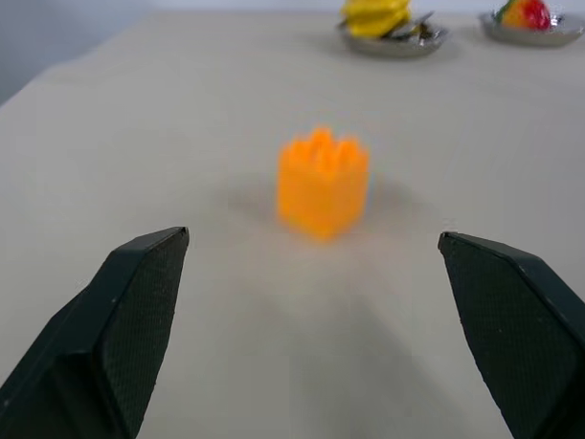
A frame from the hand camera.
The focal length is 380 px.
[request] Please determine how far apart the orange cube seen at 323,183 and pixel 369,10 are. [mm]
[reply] 345 millimeters
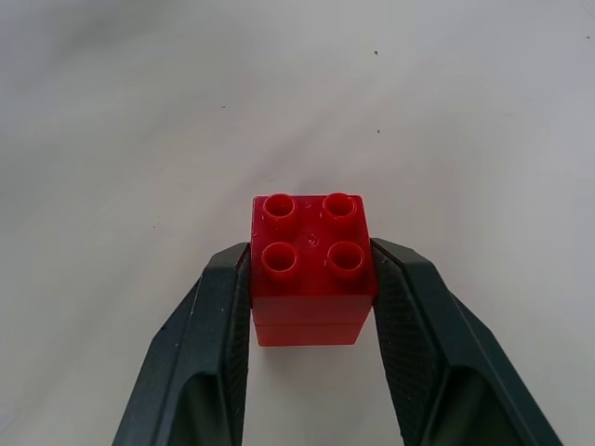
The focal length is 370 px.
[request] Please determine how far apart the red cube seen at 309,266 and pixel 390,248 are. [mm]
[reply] 19 millimeters
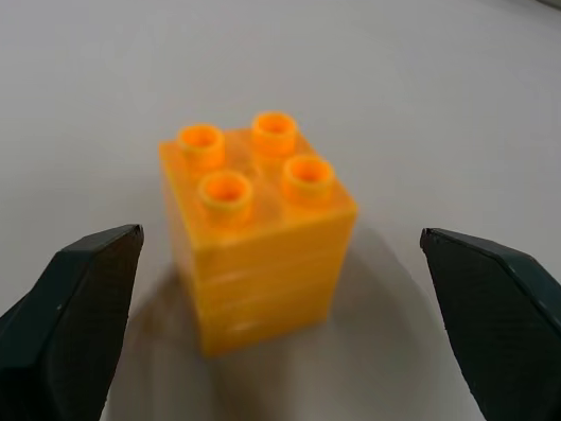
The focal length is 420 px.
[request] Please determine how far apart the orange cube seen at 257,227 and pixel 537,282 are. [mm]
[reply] 48 millimeters
